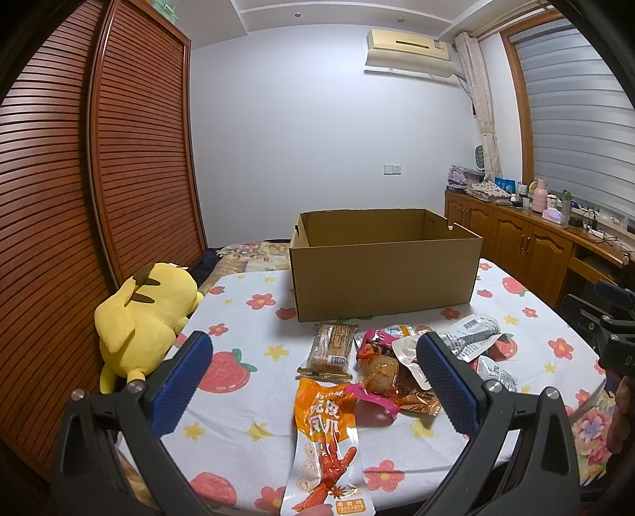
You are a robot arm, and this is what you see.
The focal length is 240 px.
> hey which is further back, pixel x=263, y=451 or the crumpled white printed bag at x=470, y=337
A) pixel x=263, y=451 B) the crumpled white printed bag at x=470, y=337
B
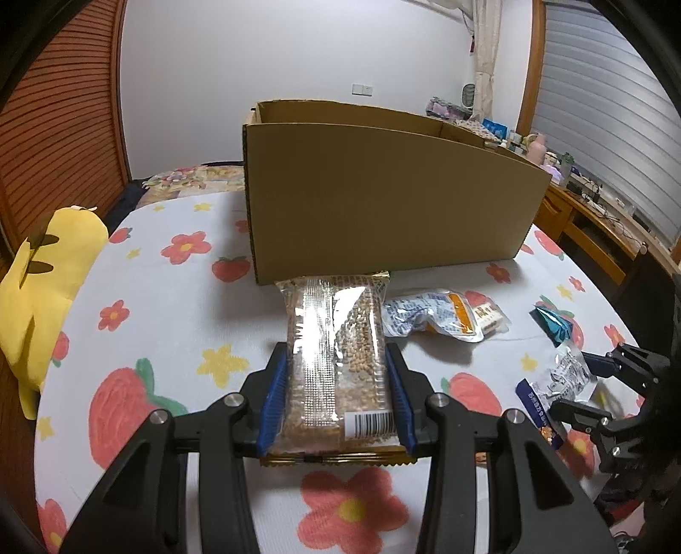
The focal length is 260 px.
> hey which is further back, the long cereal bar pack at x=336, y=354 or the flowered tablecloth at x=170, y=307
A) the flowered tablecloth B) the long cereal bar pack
A
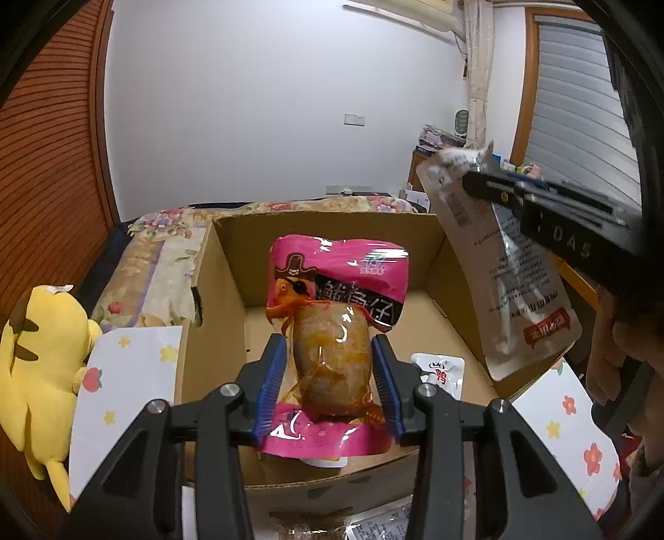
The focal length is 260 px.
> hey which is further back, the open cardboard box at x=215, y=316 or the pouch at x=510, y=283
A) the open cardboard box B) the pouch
A
